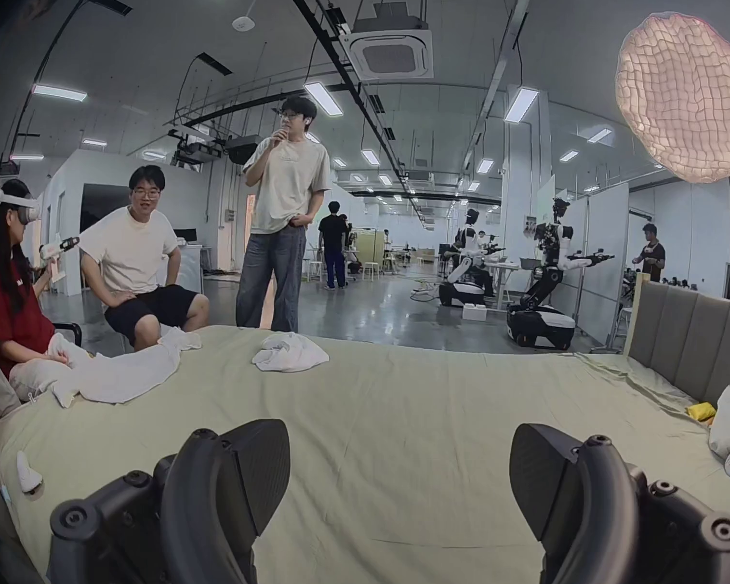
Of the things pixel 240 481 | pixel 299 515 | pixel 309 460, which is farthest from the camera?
pixel 309 460

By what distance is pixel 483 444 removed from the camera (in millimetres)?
447

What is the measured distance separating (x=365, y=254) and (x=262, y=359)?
20.560 ft

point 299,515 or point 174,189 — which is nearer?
point 299,515

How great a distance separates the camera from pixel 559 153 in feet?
16.302

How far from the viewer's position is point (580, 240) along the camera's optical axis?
2743 mm

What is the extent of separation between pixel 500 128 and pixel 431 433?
710.6 cm

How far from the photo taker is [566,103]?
165.20 inches

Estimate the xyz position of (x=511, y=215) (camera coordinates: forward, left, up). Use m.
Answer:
(5.092, -3.062, 1.689)

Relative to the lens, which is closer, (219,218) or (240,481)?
(240,481)

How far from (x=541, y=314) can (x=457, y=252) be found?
213.5 cm

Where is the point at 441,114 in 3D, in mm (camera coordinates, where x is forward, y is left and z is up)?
(5703, -1735, 4463)

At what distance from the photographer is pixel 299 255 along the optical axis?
1.682m

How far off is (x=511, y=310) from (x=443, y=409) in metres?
2.390

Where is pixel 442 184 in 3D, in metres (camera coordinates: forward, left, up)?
(6.898, -2.034, 2.980)

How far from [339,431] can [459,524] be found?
29.8cm

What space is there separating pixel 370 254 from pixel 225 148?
15.236ft

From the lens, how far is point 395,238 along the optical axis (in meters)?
7.115

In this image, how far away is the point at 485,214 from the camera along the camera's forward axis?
6.328 metres

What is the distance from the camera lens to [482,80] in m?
4.357

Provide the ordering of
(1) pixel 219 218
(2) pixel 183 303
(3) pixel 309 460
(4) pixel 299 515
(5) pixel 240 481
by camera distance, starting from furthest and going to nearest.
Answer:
(1) pixel 219 218
(2) pixel 183 303
(3) pixel 309 460
(4) pixel 299 515
(5) pixel 240 481

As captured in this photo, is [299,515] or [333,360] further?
[333,360]

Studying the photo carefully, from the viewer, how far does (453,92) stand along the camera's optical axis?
5.065 m
